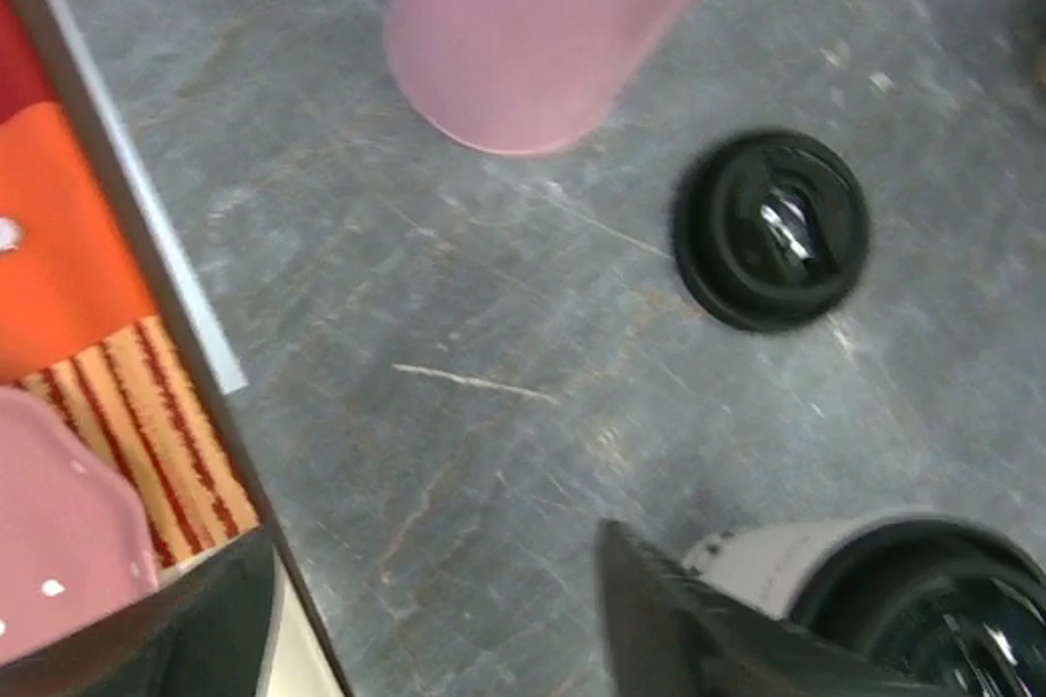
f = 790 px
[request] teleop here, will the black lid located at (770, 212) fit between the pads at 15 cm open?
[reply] yes
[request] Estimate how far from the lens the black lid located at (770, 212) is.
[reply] 32.6 cm, roughly.
